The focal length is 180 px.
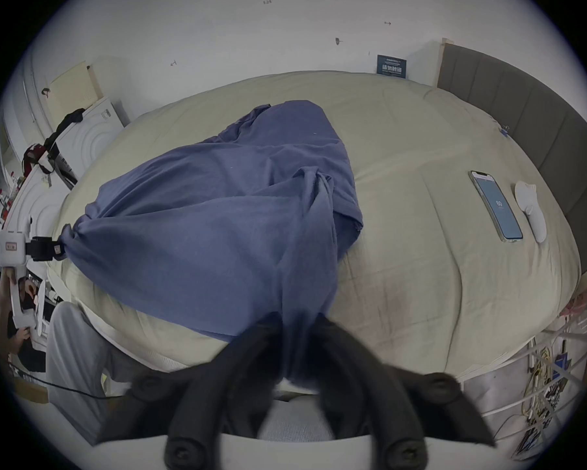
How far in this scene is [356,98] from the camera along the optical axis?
37.7 cm

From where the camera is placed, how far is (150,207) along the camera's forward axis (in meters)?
0.24

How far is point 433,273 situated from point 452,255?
38mm

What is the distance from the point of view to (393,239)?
0.17m

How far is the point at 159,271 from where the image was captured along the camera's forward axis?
6.64 inches

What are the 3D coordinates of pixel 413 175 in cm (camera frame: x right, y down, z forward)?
(17.0, -8.5, 21.8)

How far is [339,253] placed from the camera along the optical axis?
17.0 centimetres

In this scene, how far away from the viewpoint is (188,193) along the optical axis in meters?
0.24

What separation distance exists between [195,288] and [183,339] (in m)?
0.06

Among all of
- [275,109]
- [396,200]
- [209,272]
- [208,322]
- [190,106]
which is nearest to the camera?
[208,322]

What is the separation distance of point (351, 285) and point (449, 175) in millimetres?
248

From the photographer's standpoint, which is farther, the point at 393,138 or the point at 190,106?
the point at 190,106

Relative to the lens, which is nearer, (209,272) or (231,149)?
(209,272)

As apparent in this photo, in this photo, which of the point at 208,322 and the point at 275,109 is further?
the point at 275,109

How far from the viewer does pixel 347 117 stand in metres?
0.32

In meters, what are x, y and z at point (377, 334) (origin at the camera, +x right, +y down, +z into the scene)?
(0.070, 0.083, 0.130)

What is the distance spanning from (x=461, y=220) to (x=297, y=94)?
498mm

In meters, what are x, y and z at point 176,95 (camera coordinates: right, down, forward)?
(-0.793, -0.925, 0.835)

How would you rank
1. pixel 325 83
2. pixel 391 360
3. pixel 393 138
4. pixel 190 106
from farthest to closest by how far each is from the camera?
1. pixel 190 106
2. pixel 325 83
3. pixel 393 138
4. pixel 391 360

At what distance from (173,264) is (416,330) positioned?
24.8cm

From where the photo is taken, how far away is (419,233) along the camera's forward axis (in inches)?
6.76

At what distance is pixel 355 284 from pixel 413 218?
10.7 centimetres

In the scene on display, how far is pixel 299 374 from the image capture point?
81 millimetres
